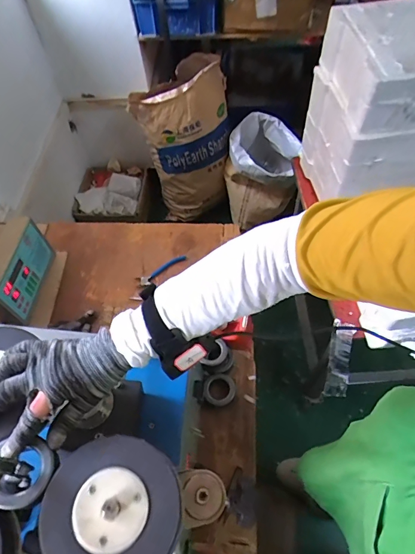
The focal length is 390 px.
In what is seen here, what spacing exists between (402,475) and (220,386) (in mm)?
426

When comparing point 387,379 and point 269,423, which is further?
point 269,423

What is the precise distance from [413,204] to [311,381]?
122.8 centimetres

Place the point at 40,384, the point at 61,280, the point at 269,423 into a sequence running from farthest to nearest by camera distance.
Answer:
1. the point at 269,423
2. the point at 61,280
3. the point at 40,384

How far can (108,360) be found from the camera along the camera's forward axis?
1.357ft

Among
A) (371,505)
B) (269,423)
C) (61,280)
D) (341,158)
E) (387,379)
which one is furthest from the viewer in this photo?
(269,423)

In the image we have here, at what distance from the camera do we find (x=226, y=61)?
2.06 meters

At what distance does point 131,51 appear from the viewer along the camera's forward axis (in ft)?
4.68

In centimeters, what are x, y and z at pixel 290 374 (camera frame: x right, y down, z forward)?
(32.4, 38.0, 151.3)

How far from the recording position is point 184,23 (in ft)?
4.35

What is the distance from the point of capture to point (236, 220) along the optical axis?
1.84 m

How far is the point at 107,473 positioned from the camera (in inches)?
15.23

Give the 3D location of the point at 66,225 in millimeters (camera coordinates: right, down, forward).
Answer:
(-406, -147, 1115)

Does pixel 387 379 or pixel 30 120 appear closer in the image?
pixel 387 379

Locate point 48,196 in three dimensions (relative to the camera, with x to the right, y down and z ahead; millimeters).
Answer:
(-635, -320, 1540)

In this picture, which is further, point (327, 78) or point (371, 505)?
point (327, 78)

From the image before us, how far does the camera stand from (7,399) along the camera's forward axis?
0.39 metres

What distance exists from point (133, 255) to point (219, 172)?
2.624 feet

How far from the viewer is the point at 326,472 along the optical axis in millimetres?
696

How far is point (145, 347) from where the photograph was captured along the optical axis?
1.347ft

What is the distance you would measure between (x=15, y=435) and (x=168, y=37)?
136.4cm

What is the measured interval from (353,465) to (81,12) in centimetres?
155.9

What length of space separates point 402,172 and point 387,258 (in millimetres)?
751
